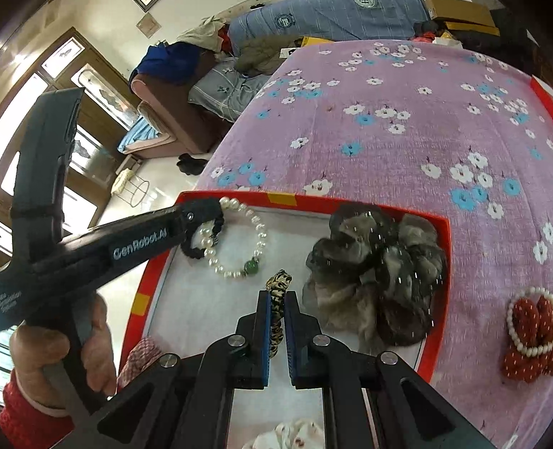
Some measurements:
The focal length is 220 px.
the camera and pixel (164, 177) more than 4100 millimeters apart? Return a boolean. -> False
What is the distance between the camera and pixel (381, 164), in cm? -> 19.4 centimeters
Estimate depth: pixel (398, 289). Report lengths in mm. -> 94 millimeters
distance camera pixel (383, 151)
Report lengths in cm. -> 19.9 centimeters
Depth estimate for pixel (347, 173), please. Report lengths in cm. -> 20.4 centimeters
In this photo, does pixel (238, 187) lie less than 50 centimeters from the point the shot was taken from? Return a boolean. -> True
